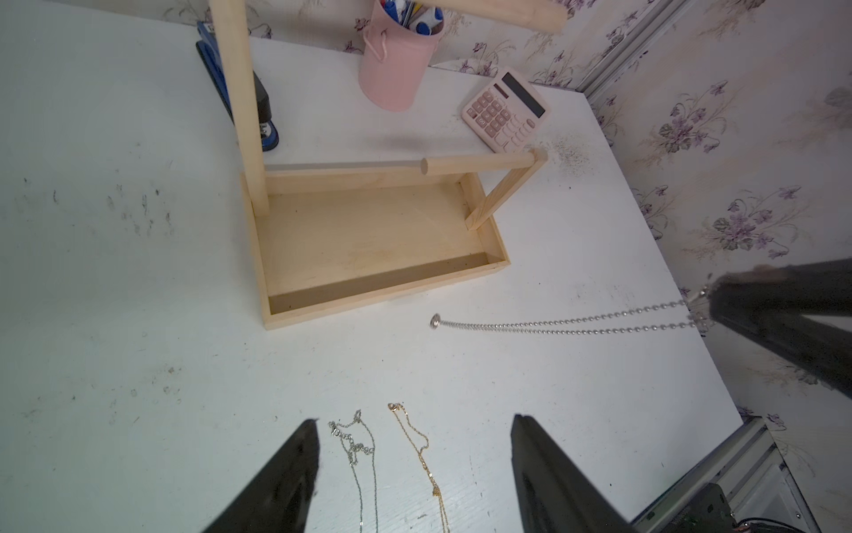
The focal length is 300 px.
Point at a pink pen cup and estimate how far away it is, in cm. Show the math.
Position in the image: (397, 50)
Edge pixels: (373, 101), (404, 27)
Size in the image = sqrt((404 - 373)**2 + (101 - 27)**2) = 80 px
True size ~ 10.8 cm
Distance from the camera = focal length * true size / size in the image = 300 * 10.8 / 80 = 40.5 cm
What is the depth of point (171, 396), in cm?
25.6
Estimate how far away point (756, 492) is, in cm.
48.4
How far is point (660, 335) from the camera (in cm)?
52.7
